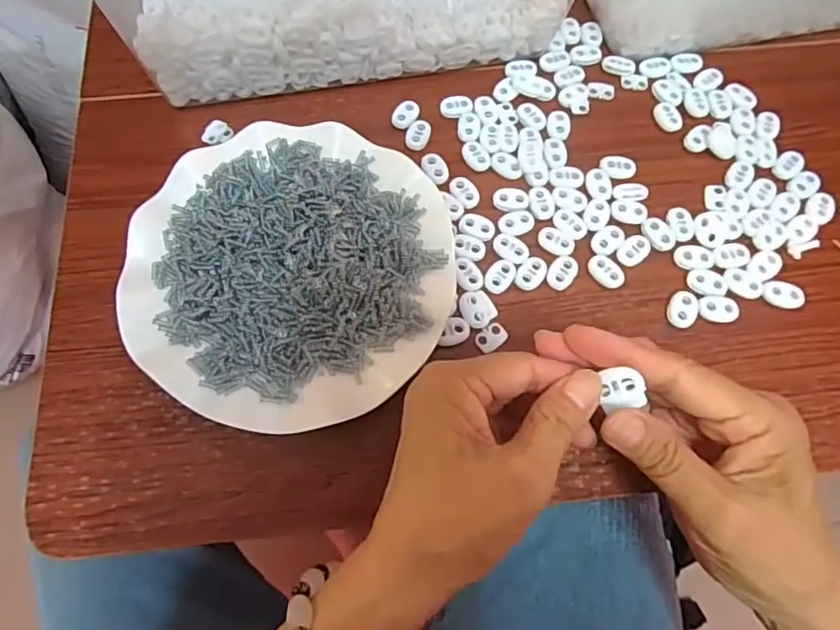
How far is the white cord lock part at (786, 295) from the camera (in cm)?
33.4
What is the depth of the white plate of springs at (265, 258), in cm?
33.0
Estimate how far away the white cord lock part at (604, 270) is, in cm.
33.9
